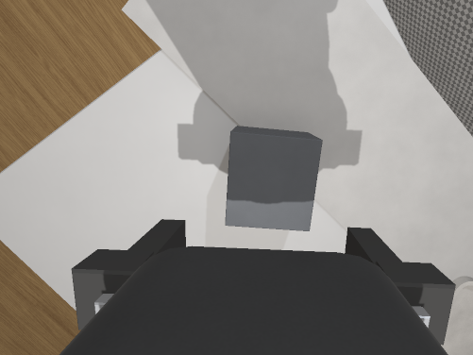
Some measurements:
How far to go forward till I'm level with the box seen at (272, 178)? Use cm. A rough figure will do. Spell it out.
twelve centimetres
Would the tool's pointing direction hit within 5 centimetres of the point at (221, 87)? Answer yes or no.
no
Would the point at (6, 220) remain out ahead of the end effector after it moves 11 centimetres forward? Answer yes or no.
yes
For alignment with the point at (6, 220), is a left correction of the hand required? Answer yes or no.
yes
